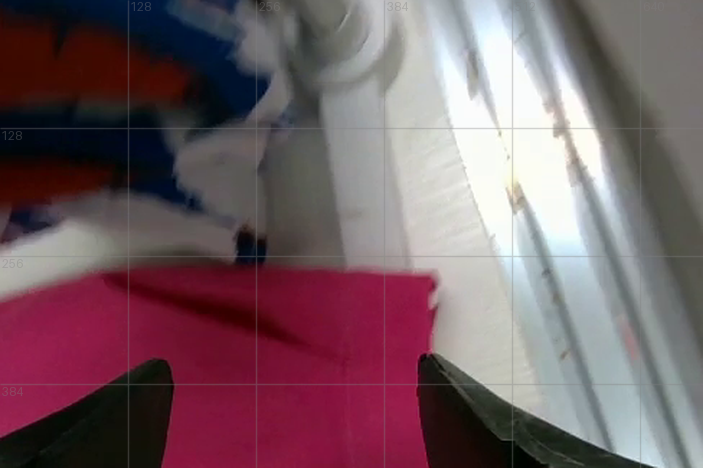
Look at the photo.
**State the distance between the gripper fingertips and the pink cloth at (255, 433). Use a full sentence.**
The pink cloth at (255, 433) is located 15.2 cm from the end effector's fingertips.

